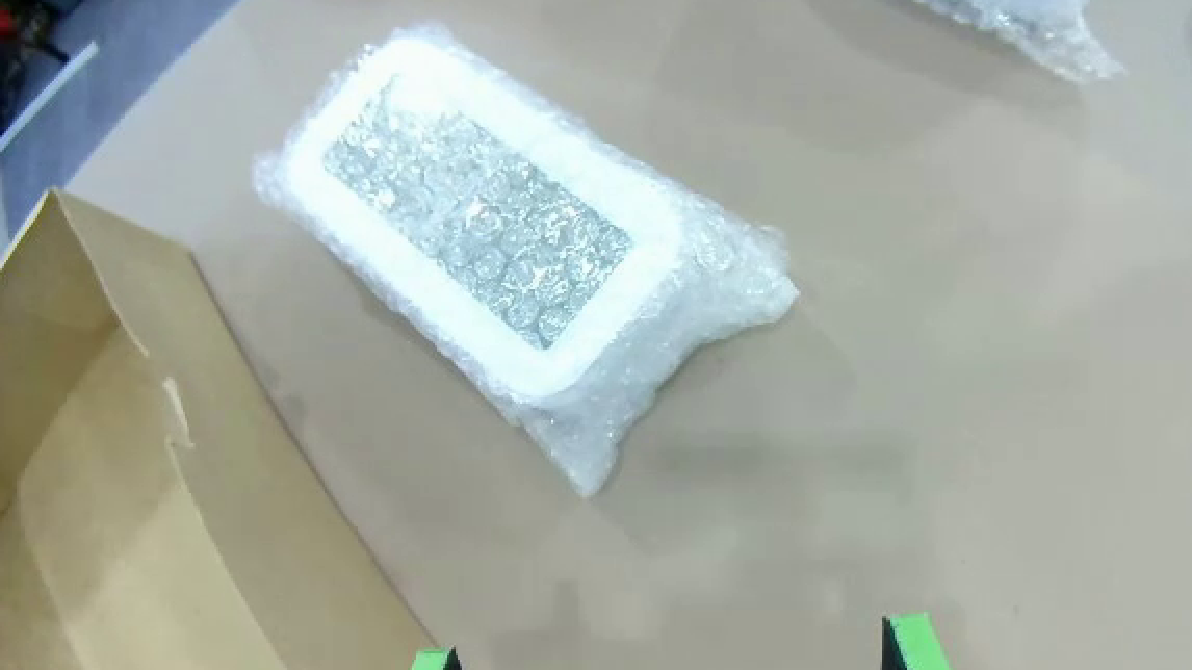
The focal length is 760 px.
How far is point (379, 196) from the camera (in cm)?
21.7
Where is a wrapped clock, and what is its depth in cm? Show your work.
Position in the image: (481, 242)
Edges: (426, 339), (607, 145)
Apparent span = sqrt((607 - 426)^2 + (339 - 145)^2) = 265 px
True span: about 7.7 cm
Depth = focal length * true span / apparent span = 760 * 7.7 / 265 = 22.1 cm
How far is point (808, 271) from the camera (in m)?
0.251
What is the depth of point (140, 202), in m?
0.310
